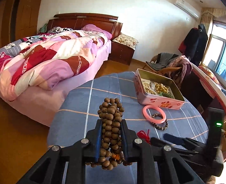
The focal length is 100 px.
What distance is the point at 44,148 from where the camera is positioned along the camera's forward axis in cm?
51.0

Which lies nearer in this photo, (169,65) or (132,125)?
(132,125)

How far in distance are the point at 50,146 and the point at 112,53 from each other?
7.167ft

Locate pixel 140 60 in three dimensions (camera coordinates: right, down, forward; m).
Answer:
(0.733, -0.855, 2.466)

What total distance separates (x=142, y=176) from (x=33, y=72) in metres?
0.589

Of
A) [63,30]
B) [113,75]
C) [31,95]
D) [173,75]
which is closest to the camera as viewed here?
[113,75]

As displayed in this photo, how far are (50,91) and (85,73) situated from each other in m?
0.373

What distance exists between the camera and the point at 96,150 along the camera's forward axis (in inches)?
2.62

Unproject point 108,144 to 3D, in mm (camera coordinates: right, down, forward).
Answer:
(-5, 57, 95)

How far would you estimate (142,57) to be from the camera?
2.416 metres

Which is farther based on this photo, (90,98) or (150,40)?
(150,40)

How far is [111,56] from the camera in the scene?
2131 mm

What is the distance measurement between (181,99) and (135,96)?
0.208 m

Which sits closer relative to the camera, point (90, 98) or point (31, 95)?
point (90, 98)

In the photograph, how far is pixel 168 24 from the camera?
1.739m

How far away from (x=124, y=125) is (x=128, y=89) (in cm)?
24.8

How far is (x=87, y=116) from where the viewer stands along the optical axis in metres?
0.214

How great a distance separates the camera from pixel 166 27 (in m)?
1.810

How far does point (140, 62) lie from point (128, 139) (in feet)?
8.730

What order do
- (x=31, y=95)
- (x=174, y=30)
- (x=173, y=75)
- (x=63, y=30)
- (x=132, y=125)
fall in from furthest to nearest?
1. (x=174, y=30)
2. (x=63, y=30)
3. (x=173, y=75)
4. (x=31, y=95)
5. (x=132, y=125)

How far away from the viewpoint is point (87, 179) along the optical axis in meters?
0.109

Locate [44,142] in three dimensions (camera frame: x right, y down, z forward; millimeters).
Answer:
(-536, 388, 551)

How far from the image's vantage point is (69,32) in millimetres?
1223
